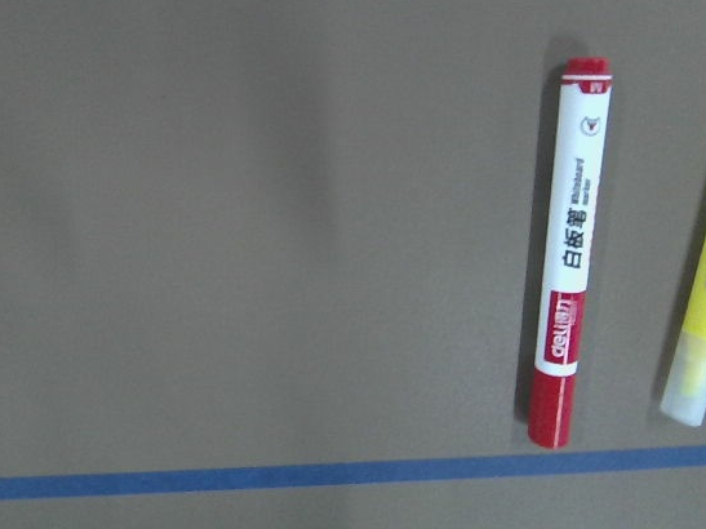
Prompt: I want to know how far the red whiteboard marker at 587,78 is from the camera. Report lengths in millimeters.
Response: 194 millimeters

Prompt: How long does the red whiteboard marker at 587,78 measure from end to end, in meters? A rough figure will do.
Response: 0.14 meters

